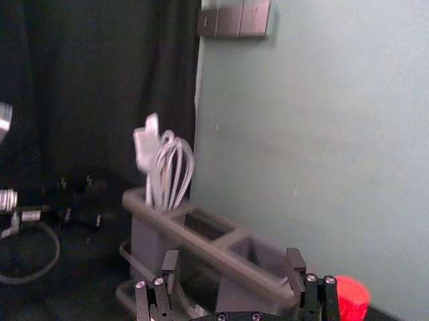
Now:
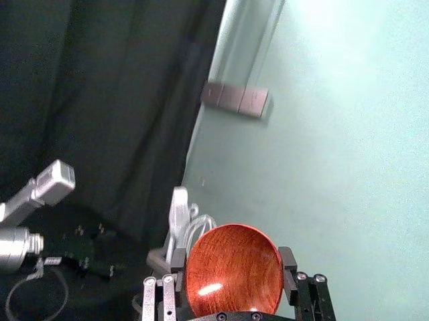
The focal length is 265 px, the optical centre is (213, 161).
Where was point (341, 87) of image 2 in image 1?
out of view
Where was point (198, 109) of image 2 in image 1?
[197, 45]
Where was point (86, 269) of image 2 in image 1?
[68, 222]
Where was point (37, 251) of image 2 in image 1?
[9, 207]
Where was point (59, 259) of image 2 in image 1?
[38, 213]
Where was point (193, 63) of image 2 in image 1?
out of view
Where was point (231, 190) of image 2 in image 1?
[246, 128]
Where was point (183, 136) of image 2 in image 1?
[185, 78]
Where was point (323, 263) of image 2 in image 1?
[358, 191]
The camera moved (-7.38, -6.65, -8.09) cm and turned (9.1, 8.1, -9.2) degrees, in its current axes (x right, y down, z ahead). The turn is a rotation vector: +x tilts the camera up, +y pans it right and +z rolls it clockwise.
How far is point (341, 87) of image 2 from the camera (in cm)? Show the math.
Match in image 1: out of view, so can't triangulate
Depth by eye: about 78.9 cm
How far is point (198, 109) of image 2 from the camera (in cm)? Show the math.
Match in image 1: (197, 45)
Lens distortion: small
With the camera's turn undone = (197, 45) rotated by (-9.1, -8.1, 9.2) degrees = (176, 87)
Shift in x = 176 - 198 = -22 px
Pixels from centre = 176 - 213 = -37 px
Depth = (focal length * move right - pixels from centre * move ahead) / shift = (265 * (-7.38) - (-37) * (-8.09)) / (-22) = (-1955.7 - 299.33) / (-22) = -2255.03 / (-22) = 102.5 cm
